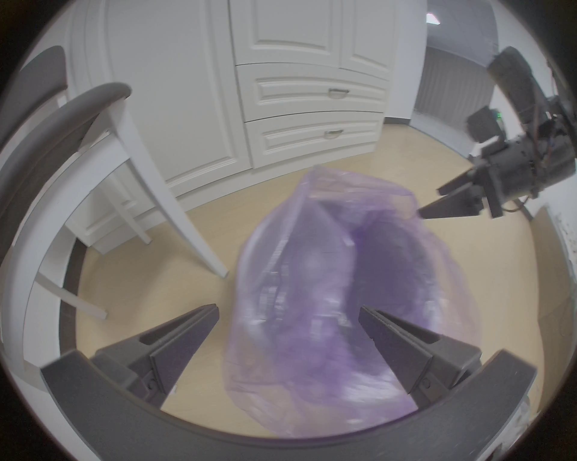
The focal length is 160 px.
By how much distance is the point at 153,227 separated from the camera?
0.515 m

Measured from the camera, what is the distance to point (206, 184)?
53.3 centimetres

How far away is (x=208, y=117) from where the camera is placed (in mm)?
371

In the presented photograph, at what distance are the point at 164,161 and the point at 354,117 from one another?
805 millimetres

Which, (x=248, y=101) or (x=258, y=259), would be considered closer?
(x=258, y=259)

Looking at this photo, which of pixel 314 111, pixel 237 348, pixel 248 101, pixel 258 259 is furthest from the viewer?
pixel 314 111

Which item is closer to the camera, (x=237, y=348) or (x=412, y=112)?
(x=237, y=348)

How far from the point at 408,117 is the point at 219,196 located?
8.386 ft

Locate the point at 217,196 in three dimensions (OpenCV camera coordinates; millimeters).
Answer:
(-291, -143, 599)

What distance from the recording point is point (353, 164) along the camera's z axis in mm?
751

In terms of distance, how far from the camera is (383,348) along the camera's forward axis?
60 mm

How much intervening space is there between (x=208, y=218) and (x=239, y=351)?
45.0 centimetres

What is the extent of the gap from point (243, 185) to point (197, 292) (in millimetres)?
444

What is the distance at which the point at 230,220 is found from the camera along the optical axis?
52.9 cm

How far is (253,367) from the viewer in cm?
26.1

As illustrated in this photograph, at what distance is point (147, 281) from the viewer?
1.245ft

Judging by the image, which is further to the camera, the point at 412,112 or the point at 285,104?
the point at 412,112

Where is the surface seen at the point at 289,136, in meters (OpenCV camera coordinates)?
(0.005, -0.367, 0.549)

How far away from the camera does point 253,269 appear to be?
163mm

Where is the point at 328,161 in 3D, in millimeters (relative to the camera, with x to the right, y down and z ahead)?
(211, -364, 757)

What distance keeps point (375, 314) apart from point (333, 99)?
2.391 feet

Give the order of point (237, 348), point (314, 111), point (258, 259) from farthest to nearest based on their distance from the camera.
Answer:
point (314, 111) → point (237, 348) → point (258, 259)

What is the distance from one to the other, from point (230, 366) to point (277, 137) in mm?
705
